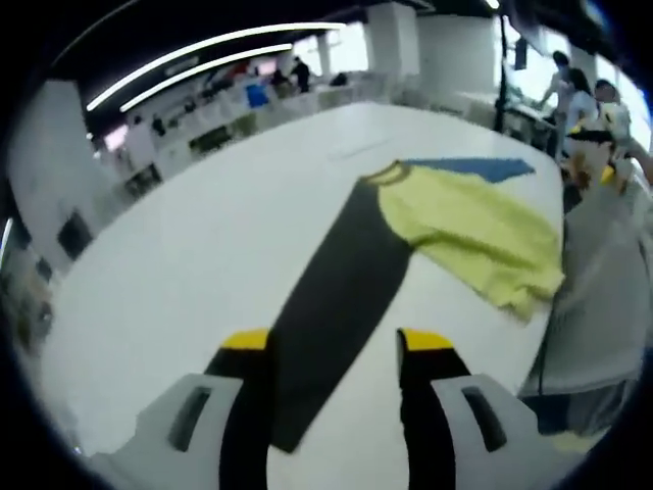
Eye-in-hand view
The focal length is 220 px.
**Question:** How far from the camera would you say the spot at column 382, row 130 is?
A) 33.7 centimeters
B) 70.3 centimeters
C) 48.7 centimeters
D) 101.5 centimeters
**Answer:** B

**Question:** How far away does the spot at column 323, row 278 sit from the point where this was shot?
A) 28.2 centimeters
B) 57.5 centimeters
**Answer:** A

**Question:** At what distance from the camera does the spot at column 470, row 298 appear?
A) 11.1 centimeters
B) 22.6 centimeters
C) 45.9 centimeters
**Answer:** B

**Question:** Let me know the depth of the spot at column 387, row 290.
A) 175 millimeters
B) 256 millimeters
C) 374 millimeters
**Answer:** B

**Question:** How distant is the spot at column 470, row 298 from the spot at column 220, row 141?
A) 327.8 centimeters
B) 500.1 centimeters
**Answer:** A

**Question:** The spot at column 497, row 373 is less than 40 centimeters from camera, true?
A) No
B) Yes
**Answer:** B

